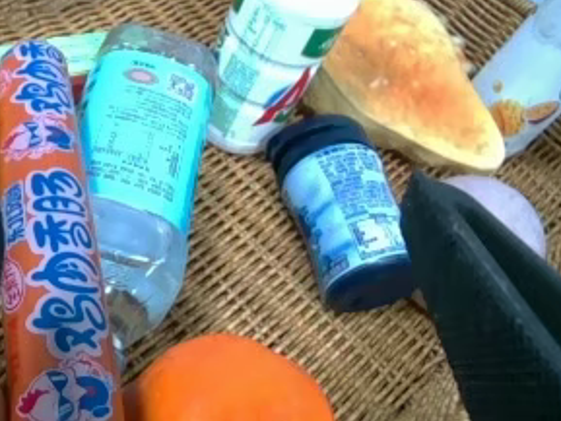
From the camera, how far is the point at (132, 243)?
21.4 centimetres.

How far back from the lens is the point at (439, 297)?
12.0 centimetres.

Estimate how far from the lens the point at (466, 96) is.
36.4 centimetres.

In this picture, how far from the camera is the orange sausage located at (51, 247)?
16.2 centimetres.

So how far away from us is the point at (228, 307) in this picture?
28.1 centimetres.

